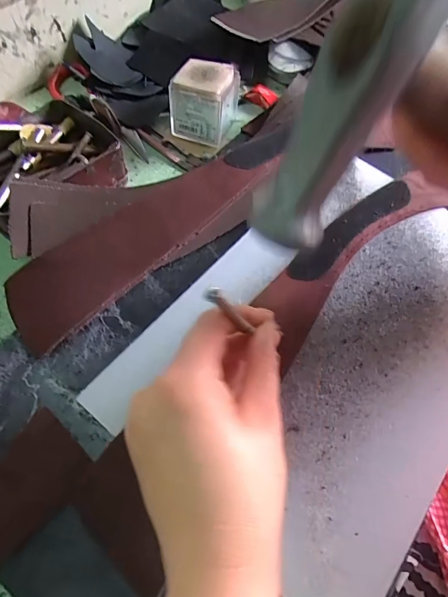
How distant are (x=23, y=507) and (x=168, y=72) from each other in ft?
1.376

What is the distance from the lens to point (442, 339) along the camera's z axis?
0.261 meters

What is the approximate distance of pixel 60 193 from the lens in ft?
1.063

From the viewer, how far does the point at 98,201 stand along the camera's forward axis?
329mm

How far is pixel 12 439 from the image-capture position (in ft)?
0.813

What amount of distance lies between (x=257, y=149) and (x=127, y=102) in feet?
0.528

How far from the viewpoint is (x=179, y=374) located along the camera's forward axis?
0.539 feet

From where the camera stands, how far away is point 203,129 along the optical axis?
39.5cm

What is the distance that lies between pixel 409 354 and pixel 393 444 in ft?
0.205

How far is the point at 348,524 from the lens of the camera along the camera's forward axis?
0.205 meters

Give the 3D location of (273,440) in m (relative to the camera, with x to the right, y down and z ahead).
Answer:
(0.022, 0.064, 0.170)

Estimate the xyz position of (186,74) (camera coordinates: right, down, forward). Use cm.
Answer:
(-3.4, -21.0, 37.1)

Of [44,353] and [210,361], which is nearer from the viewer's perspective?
[210,361]

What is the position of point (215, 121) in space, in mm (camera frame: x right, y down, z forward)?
(-8, -173, 385)

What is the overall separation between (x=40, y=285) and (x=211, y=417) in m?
0.198

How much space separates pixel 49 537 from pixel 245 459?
145mm

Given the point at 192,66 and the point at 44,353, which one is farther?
the point at 192,66

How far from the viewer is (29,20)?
1.315ft

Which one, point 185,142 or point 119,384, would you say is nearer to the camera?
point 119,384

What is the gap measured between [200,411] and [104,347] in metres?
0.146

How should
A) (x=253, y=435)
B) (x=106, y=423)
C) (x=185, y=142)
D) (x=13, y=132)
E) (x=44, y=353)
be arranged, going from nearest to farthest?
(x=253, y=435), (x=106, y=423), (x=44, y=353), (x=13, y=132), (x=185, y=142)

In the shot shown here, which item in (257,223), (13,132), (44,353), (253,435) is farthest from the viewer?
(13,132)

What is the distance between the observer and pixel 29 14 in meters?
0.398
